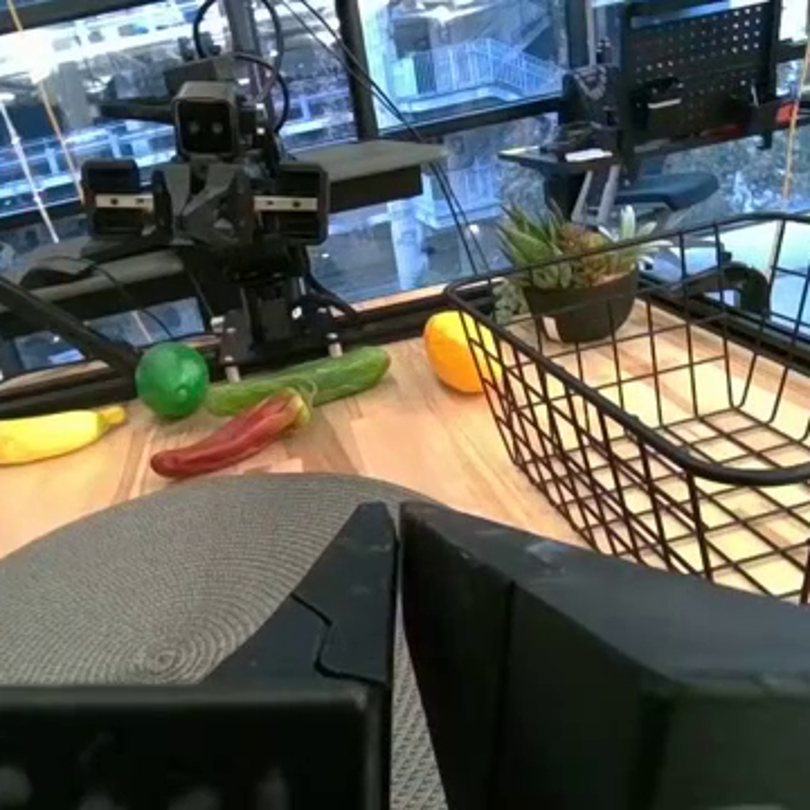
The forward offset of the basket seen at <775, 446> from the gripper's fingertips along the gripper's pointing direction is 306 mm.
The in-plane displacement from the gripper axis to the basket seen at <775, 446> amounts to 260 mm right and 122 mm down.
